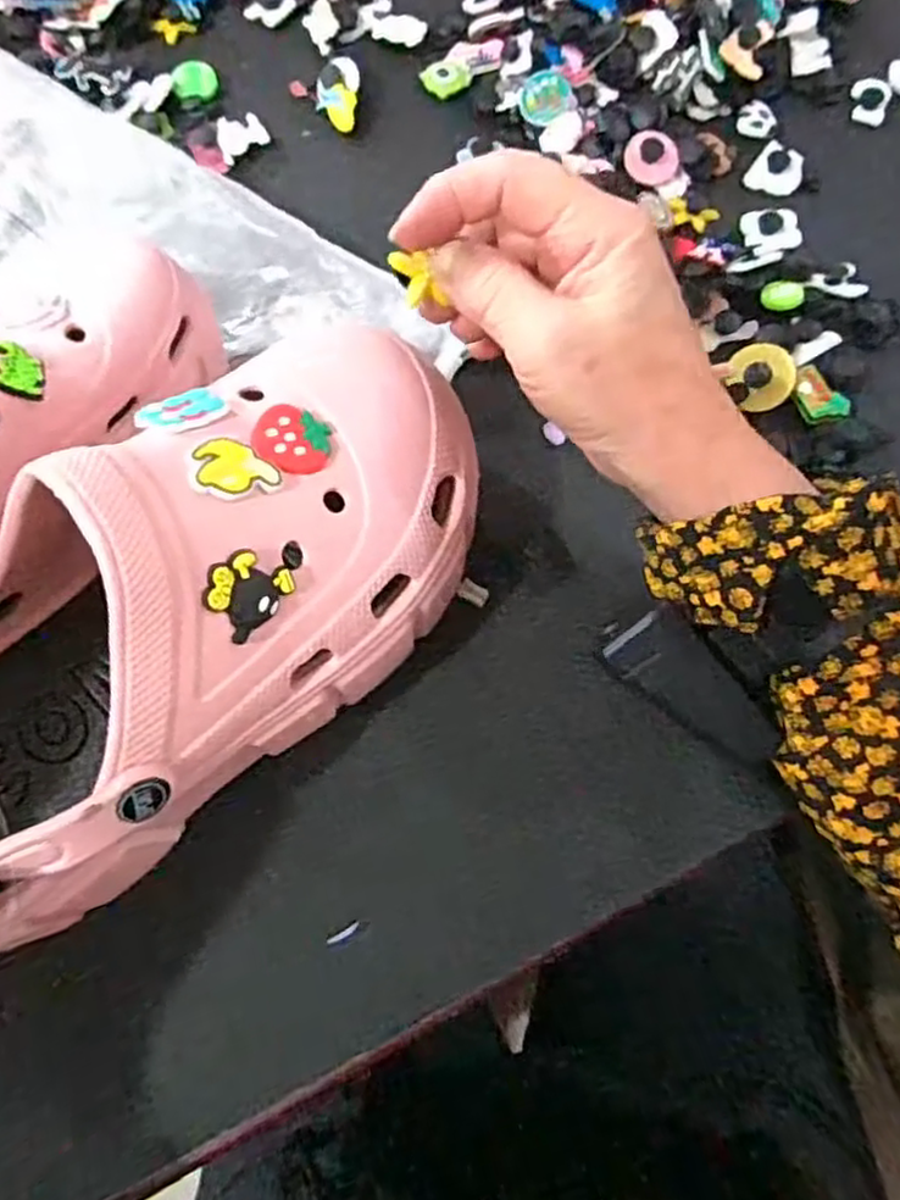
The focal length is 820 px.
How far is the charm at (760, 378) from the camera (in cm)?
36.0
